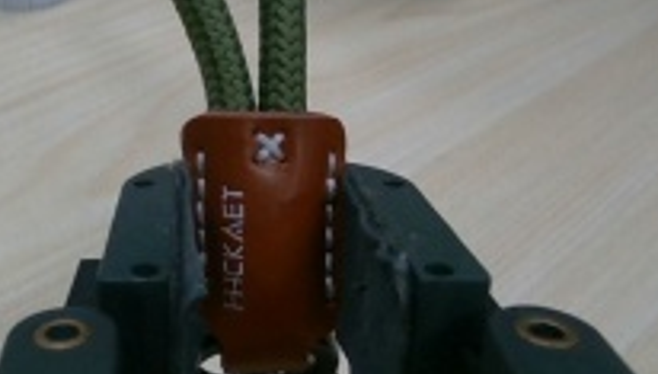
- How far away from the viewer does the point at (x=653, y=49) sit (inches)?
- 12.9 in
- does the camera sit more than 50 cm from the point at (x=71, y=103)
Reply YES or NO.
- NO
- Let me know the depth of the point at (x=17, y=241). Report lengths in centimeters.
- 18.9 cm
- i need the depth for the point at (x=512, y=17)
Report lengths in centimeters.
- 32.5 cm
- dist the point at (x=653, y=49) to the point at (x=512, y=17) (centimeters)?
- 6.0 cm
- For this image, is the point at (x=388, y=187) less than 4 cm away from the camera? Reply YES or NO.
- NO
